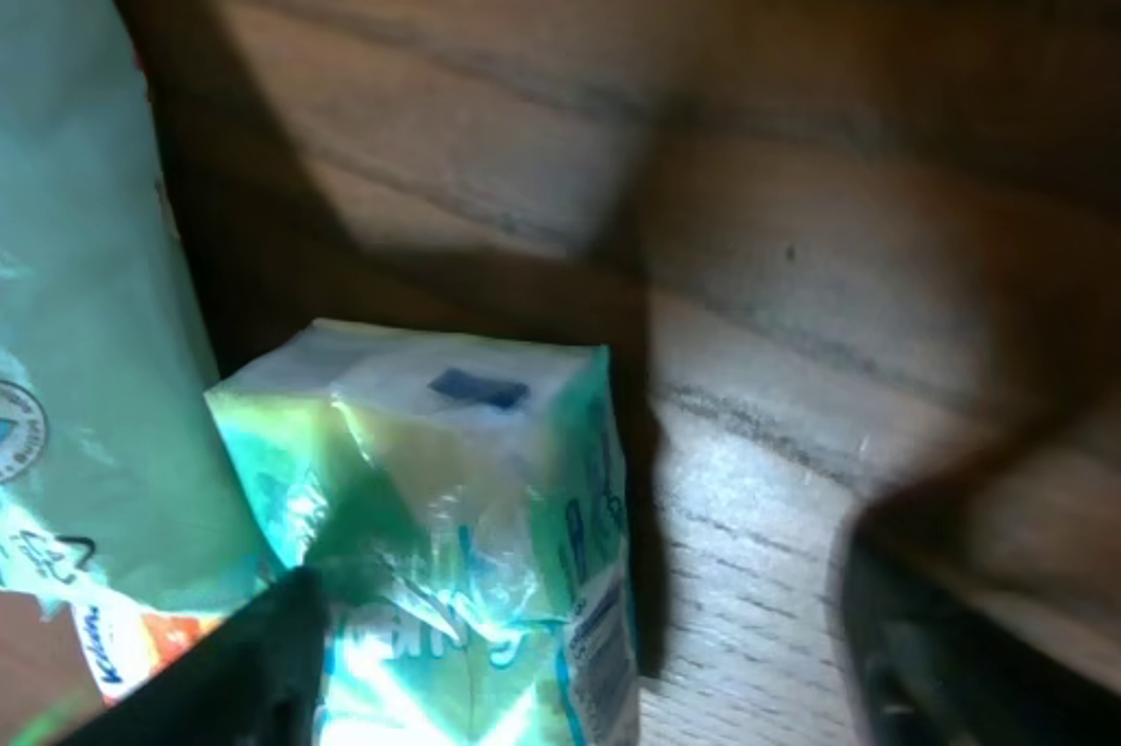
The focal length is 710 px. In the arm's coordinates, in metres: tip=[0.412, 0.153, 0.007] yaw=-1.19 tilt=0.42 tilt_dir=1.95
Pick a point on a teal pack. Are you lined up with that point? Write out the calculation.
Teal pack: pixel (423, 442)
Where the gripper would land: (558, 610)
Offset right in the image ≈ -0.014 m
Offset up in the image ≈ 0.028 m
Image right, in the arm's axes = (cos(yaw), sin(yaw)) = (cos(-1.19), sin(-1.19)) = (0.372, -0.928)
Image up, in the arm's axes = (-sin(yaw), cos(yaw)) = (0.928, 0.372)
Move = offset right * image right + offset up * image up = -0.014 * (0.372, -0.928) + 0.028 * (0.928, 0.372) = (0.021, 0.023) m
Goal = tip + move = (0.412, 0.153) + (0.021, 0.023) = (0.433, 0.176) m
Length of the move = sqrt(0.021^2 + 0.023^2) = 0.031 m
Lined up (within 0.02 m)? 0.031 >= 0.02, so no
